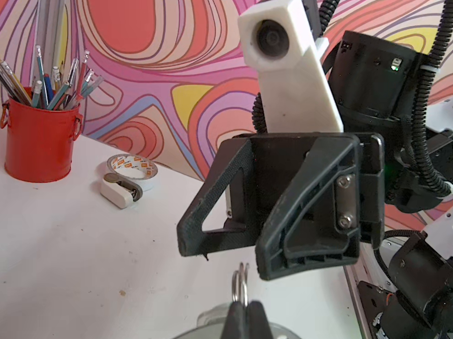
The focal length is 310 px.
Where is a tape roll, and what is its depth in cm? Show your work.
Location: (139, 167)
Opposite edges: (112, 156), (155, 179)
Size in the image = √((155 - 112)² + (179 - 156)²) = 49 px
True size ≈ 9.2 cm
Depth = focal length × true size / size in the image = 310 × 9.2 / 49 = 58.2 cm
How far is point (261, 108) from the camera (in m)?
0.210
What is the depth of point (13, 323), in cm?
29.5
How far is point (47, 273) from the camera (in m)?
0.353
